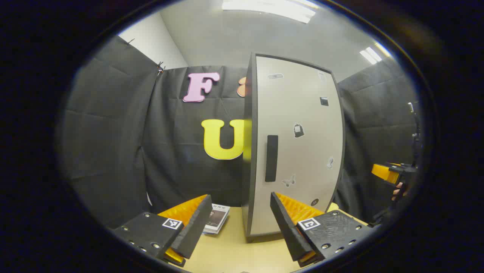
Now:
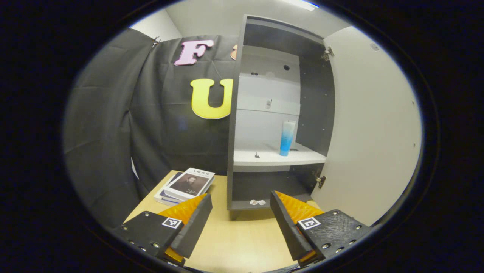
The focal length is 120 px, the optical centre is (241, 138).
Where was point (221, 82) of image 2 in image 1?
[230, 122]
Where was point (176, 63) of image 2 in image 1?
[184, 99]
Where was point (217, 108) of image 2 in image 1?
[229, 150]
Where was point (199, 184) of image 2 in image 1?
[217, 217]
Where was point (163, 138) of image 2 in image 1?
[178, 175]
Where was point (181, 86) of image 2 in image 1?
[192, 126]
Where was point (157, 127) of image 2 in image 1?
[171, 164]
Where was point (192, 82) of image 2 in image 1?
[203, 123]
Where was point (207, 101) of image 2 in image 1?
[218, 143]
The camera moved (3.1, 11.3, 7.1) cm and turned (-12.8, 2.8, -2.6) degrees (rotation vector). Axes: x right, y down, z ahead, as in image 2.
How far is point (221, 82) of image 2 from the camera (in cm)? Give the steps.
Same point in image 1: (230, 122)
Lens distortion: too large to triangulate
Depth by eye ≈ 71.8 cm
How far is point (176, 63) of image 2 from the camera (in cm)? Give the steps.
Same point in image 1: (184, 99)
Lens distortion: too large to triangulate
Depth by eye ≈ 66.5 cm
